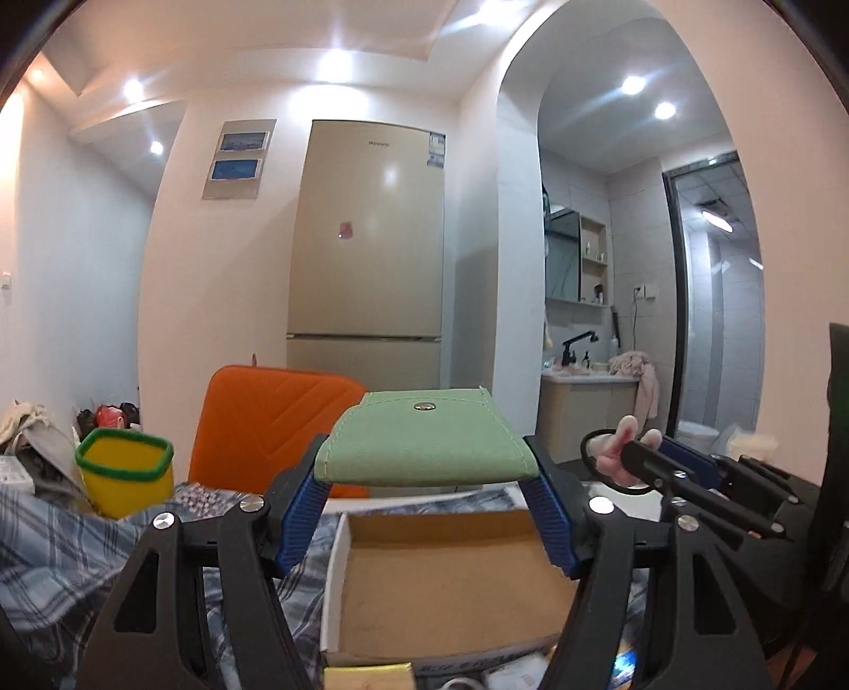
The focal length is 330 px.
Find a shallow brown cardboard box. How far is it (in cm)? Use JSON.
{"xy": [464, 590], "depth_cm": 24.8}
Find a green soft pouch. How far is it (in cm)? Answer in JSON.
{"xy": [449, 437], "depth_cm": 11.0}
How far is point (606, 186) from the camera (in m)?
1.954
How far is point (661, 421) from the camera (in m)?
1.565
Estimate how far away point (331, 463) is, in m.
0.095
